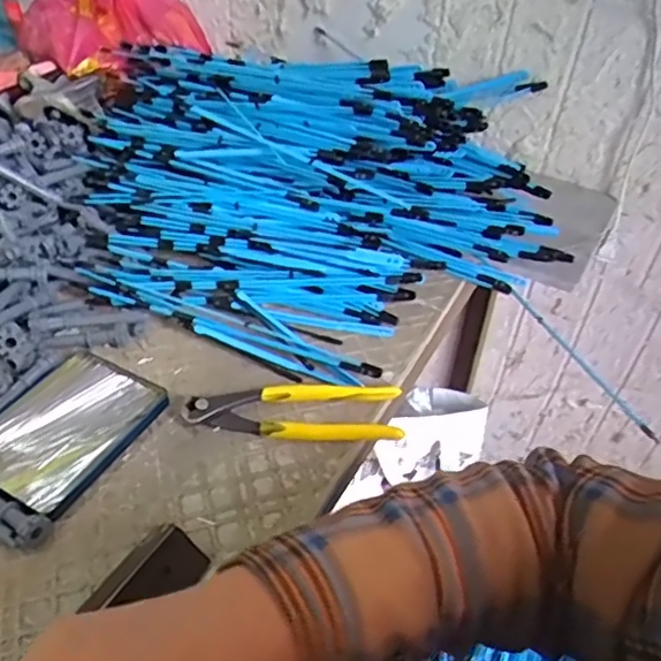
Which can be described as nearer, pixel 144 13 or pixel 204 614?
pixel 204 614

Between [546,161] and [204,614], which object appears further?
[546,161]

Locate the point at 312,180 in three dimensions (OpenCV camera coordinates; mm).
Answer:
(-17, -142, 621)

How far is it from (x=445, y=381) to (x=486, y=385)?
2.46 inches

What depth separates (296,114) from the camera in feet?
2.090

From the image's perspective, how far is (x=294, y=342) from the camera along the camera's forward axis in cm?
54.3

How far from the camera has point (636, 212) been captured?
72.3cm

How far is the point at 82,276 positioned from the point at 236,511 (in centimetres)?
27.2

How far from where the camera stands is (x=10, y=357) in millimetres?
511

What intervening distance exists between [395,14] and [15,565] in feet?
2.153

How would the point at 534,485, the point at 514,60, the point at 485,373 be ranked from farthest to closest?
the point at 485,373 > the point at 514,60 > the point at 534,485

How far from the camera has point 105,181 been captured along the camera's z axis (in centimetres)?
66.4

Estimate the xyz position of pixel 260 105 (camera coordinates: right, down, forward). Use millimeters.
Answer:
(-69, -222, 646)

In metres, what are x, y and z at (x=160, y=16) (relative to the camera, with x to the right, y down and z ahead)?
(-0.208, -0.384, 0.803)

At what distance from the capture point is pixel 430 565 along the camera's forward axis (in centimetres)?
28.9

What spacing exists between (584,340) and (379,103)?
1.449 feet

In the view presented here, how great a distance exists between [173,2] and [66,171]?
0.322m

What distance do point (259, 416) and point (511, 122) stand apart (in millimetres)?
443

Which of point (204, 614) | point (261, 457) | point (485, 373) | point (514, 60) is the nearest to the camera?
point (204, 614)

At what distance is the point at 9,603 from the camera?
39.8 cm

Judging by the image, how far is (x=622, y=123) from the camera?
64.6cm

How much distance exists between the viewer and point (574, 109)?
66.2 cm

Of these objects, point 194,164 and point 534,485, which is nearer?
point 534,485
